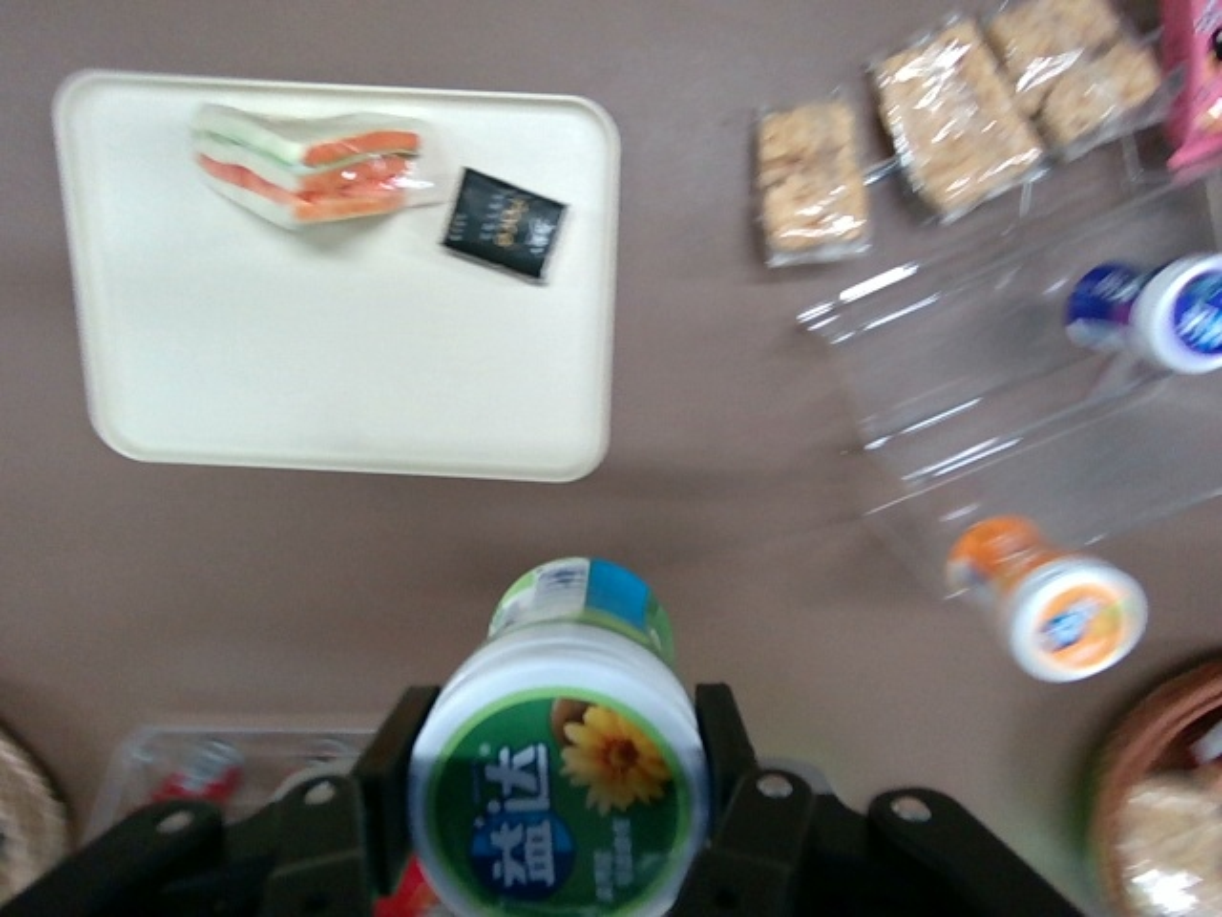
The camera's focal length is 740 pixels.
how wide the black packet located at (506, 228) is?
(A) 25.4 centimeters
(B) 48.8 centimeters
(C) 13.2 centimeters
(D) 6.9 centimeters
(D) 6.9 centimeters
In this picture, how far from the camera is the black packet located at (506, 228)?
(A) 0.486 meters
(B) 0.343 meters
(A) 0.486 meters
